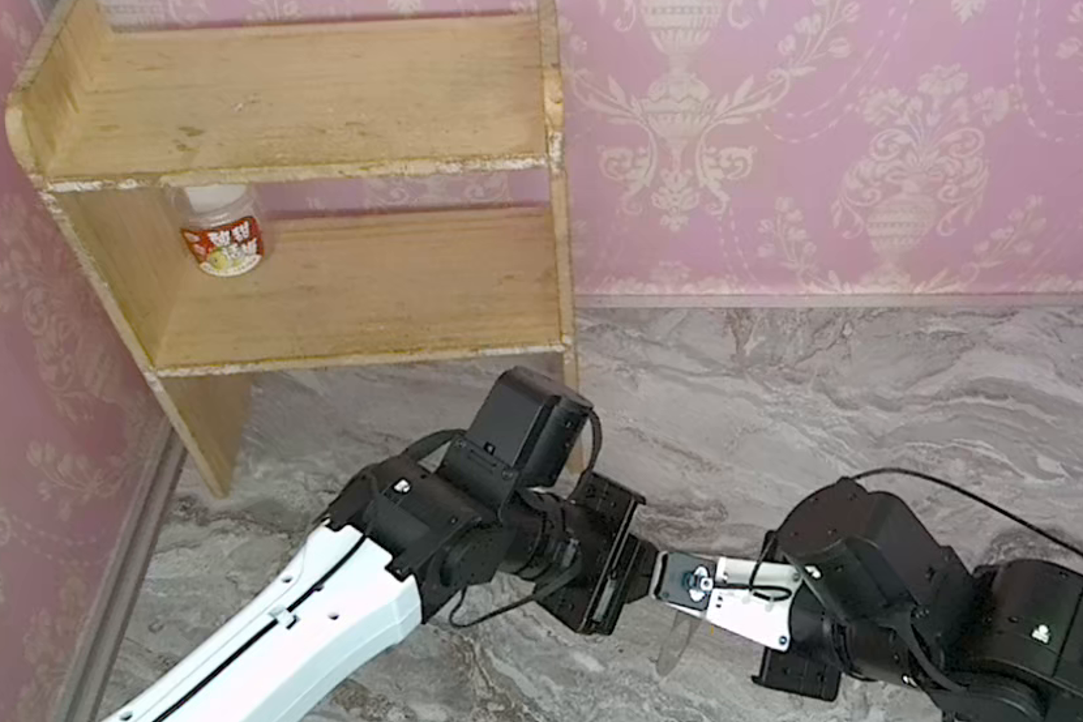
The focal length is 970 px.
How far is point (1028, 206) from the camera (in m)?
1.167
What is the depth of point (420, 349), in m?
0.900
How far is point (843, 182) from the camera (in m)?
1.137
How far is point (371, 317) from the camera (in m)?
0.929
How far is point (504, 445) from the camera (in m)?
0.576
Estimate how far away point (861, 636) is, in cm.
55.2
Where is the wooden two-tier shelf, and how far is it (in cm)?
(330, 193), 115.7 cm
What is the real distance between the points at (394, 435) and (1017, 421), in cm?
71.5
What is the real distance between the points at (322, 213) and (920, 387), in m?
0.749
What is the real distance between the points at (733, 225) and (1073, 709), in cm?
80.8
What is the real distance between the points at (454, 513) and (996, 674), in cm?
28.8
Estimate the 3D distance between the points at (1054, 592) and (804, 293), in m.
0.818
